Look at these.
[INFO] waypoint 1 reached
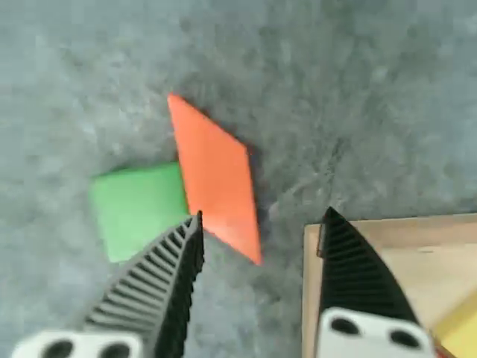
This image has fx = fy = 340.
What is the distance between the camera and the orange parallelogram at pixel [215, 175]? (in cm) 12.8 cm
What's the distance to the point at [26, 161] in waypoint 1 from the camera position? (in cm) 13.4 cm
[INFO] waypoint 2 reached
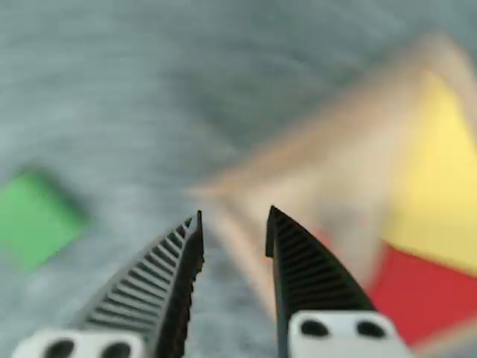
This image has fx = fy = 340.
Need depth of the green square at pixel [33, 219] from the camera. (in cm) 14.9 cm
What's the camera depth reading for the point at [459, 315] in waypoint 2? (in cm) 15.5 cm
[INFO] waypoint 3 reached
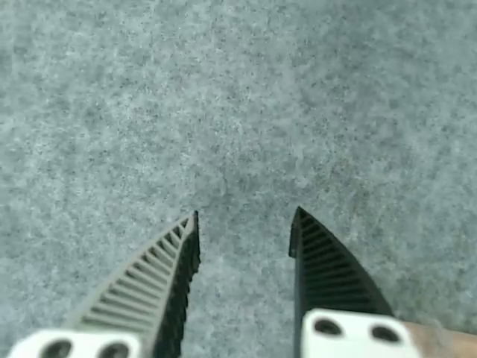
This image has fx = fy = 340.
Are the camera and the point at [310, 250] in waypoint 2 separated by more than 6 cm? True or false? true
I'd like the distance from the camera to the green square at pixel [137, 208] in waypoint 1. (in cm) 13.3 cm
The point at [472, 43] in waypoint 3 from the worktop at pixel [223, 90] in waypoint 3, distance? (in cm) 12.7 cm
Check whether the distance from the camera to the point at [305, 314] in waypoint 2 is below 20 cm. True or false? true
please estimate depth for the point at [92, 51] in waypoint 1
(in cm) 12.6 cm
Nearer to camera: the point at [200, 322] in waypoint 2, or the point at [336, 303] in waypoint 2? the point at [336, 303] in waypoint 2
